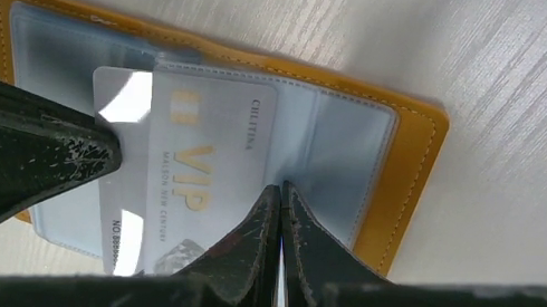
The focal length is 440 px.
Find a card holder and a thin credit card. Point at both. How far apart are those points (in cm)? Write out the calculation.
Card holder: pixel (51, 38), depth ~ 14.4 cm
Thin credit card: pixel (210, 124), depth ~ 13.8 cm
Gap across the image ~ 6.1 cm
Depth gap = 14.4 - 13.8 = 0.6 cm
Distance = sqrt(gap across the image**2 + depth gap**2) = sqrt(6.1**2 + 0.6**2) = 6.1 cm
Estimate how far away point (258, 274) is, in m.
0.078
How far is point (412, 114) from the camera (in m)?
0.129
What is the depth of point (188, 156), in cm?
14.3
